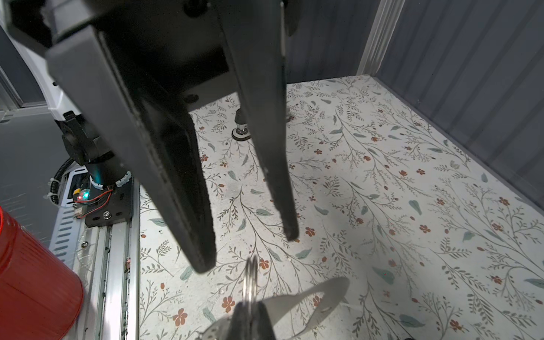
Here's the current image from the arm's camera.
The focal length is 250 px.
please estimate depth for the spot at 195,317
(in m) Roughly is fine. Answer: Approximately 0.32 m
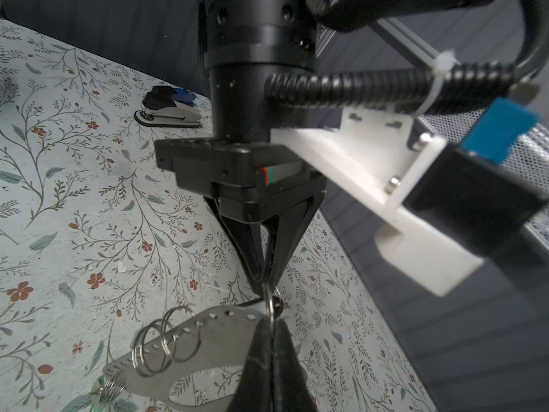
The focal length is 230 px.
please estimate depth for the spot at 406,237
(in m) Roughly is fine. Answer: Approximately 0.09 m
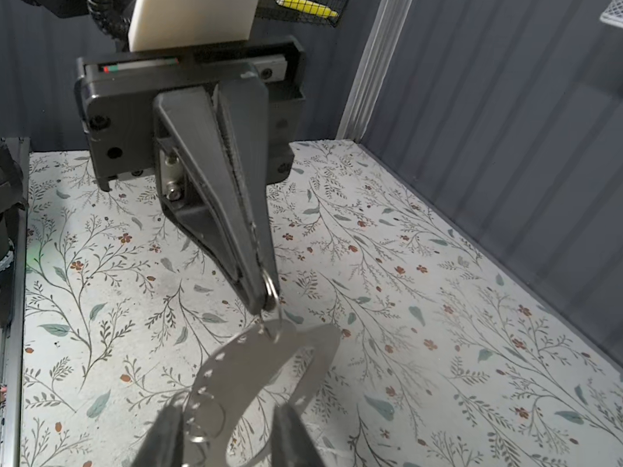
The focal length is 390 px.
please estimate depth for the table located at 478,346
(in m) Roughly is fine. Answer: Approximately 0.58 m
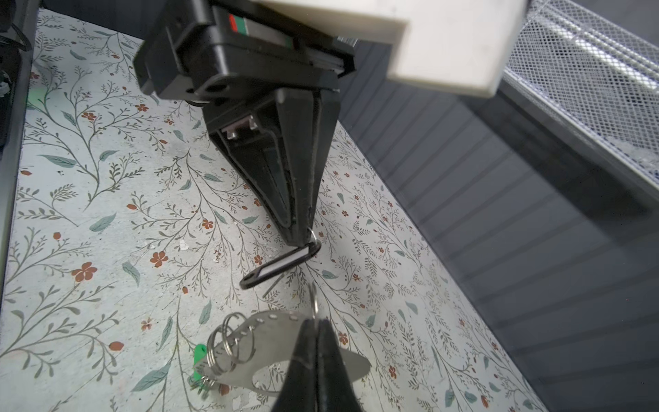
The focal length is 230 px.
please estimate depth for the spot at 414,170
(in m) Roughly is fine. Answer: Approximately 0.68 m
